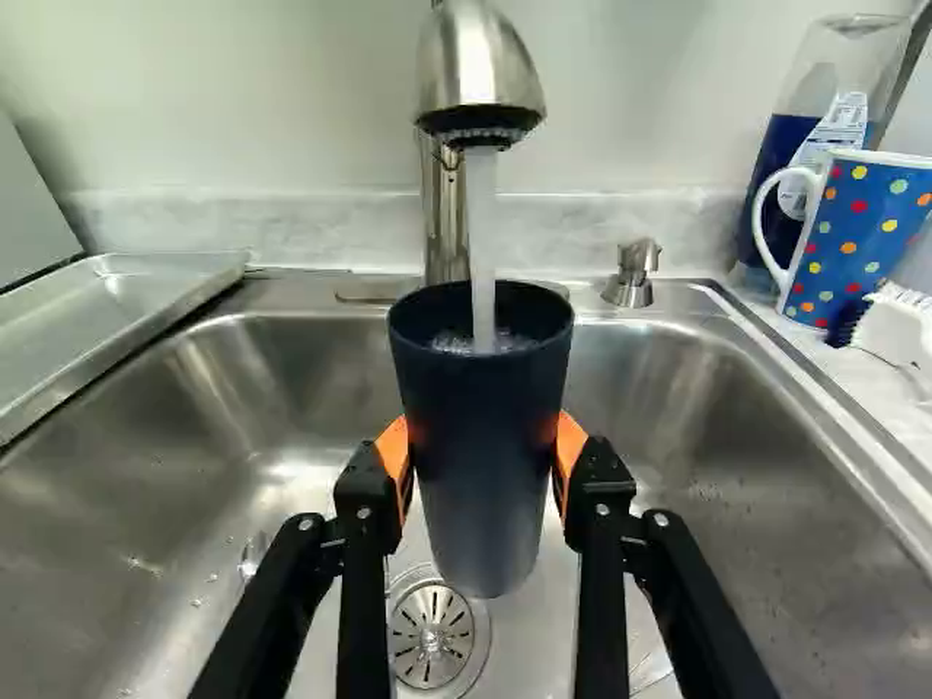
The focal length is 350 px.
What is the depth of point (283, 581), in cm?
10.2
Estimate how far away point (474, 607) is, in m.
0.319
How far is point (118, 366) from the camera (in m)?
0.287
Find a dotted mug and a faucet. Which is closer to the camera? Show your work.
Dotted mug: at (868, 200), depth: about 26.2 cm
Faucet: at (629, 290), depth: about 35.7 cm
Comparison: 26.2 < 35.7
Answer: dotted mug
